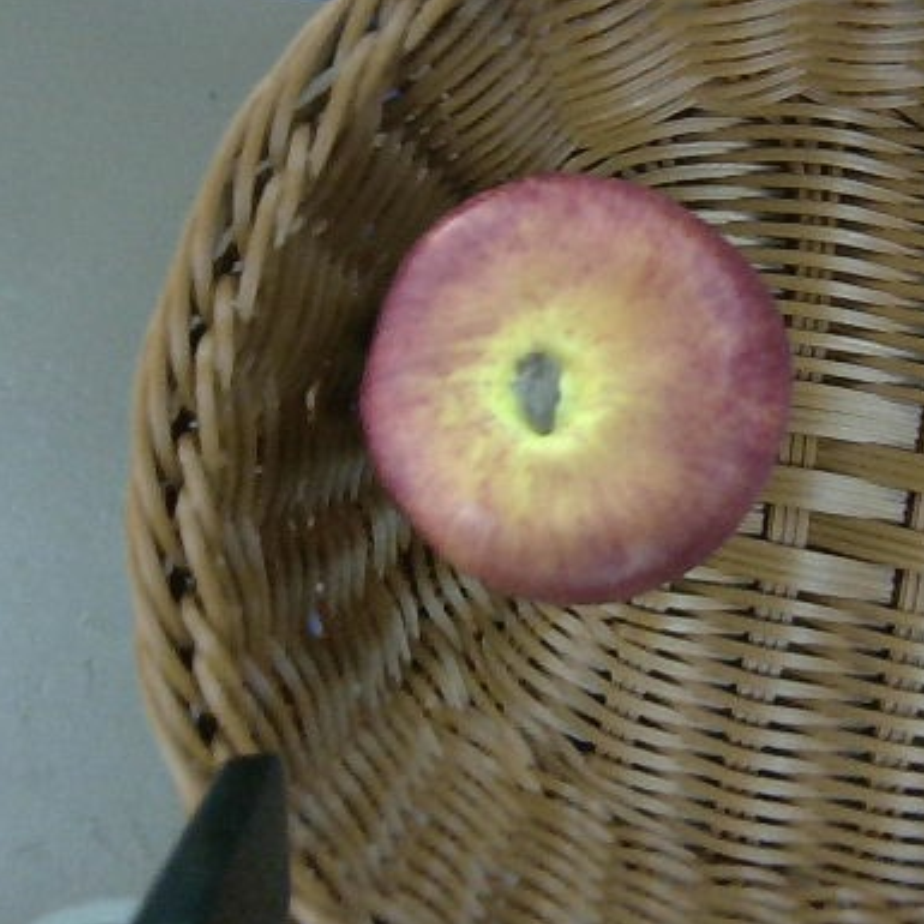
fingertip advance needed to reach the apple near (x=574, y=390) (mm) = 14
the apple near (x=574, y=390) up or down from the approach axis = up
